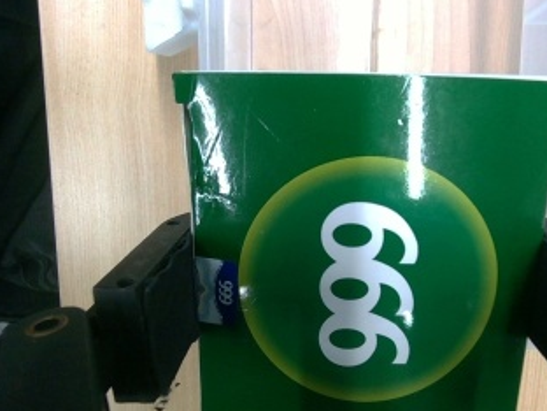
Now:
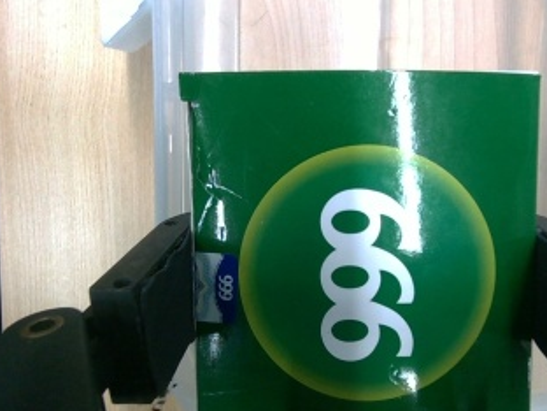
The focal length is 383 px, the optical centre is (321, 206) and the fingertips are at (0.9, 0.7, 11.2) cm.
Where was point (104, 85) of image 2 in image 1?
[137, 77]
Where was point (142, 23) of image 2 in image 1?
[185, 39]
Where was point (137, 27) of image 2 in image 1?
[179, 41]
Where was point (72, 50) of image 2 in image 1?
[110, 46]
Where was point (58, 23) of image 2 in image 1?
[98, 24]
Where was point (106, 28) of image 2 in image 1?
[150, 39]
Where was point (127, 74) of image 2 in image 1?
[156, 68]
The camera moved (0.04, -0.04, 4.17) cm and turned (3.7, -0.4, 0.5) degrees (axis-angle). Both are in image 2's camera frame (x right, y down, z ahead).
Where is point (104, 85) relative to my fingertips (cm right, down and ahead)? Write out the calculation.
Same point in image 1: (137, 77)
Lens distortion: small
Without the rotation = (137, 77) rotated by (-3.7, 0.4, -0.5) degrees = (143, 106)
Parallax in x = 143 - 104 = 39 px
Pixels from centre = 143 - 321 = -178 px
Depth = (focal length · move right - pixels from centre · move ahead) / parallax = (383 · 0.04 - (-178) · 4.17) / 39 = (15.32 - (-742.26)) / 39 = 757.58 / 39 = 19.4 cm
Right of the camera = (x - centre x) · depth / focal length = (104 - 321) · 19.4 / 383 = -11.0 cm
Down from the camera = (y - centre y) · depth / focal length = (85 - 206) · 19.4 / 383 = -6.1 cm
From the fingertips = (right, down, depth) - fingertips = (-11.0, -6.1, 19.4) - (0.9, 0.7, 11.2) = (-11.9, -6.8, 8.2) cm
Would the fingertips close on that exact spot? no
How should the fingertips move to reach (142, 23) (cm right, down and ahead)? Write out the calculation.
Same point in image 1: (185, 39)
Lens distortion: small
Without the rotation = (185, 39) rotated by (-3.7, 0.4, -0.5) degrees = (190, 69)
Parallax in x = 190 - 142 = 48 px
Pixels from centre = 190 - 321 = -131 px
Depth = (focal length · move right - pixels from centre · move ahead) / parallax = (383 · 0.04 - (-131) · 4.17) / 48 = (15.32 - (-546.27)) / 48 = 561.59 / 48 = 11.7 cm
Right of the camera = (x - centre x) · depth / focal length = (142 - 321) · 11.7 / 383 = -5.5 cm
Down from the camera = (y - centre y) · depth / focal length = (23 - 206) · 11.7 / 383 = -5.6 cm
From the fingertips = (right, down, depth) - fingertips = (-5.5, -5.6, 11.7) - (0.9, 0.7, 11.2) = (-6.4, -6.3, 0.5) cm
Would the fingertips close on that exact spot? no
